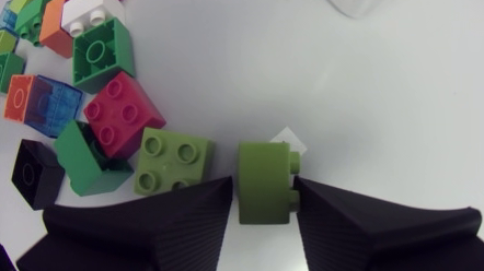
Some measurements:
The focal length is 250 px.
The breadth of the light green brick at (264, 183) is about 1.9 cm.
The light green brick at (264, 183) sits 8.6 cm from the camera.
